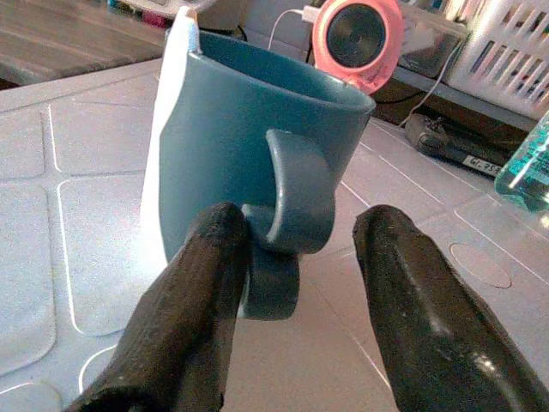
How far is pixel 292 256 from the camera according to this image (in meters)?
0.093

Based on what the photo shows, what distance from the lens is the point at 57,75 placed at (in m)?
0.300

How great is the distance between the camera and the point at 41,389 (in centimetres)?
9.1

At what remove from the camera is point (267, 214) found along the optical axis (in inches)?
3.71

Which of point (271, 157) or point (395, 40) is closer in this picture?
point (271, 157)

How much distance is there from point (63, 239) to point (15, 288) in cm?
2.7

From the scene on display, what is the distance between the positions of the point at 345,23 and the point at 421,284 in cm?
47.8

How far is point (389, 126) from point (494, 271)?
1.026 feet

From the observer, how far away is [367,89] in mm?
500

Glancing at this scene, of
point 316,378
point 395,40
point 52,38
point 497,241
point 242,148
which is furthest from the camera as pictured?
point 395,40

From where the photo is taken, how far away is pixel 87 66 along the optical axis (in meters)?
0.332

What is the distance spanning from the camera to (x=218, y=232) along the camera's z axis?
0.260 ft

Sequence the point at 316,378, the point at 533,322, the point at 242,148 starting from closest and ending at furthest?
the point at 242,148
the point at 316,378
the point at 533,322

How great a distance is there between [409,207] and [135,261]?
22.3cm

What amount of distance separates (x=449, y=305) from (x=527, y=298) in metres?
0.213

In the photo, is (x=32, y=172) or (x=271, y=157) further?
(x=32, y=172)

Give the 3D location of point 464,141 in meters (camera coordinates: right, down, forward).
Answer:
(0.251, -0.081, 0.459)

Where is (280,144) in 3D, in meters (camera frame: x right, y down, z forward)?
(0.002, -0.015, 0.089)

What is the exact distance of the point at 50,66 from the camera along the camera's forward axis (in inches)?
12.78

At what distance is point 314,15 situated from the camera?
1.758ft

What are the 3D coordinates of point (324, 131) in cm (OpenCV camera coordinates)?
(1.4, -2.0, 9.8)

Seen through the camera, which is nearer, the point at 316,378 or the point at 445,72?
the point at 316,378
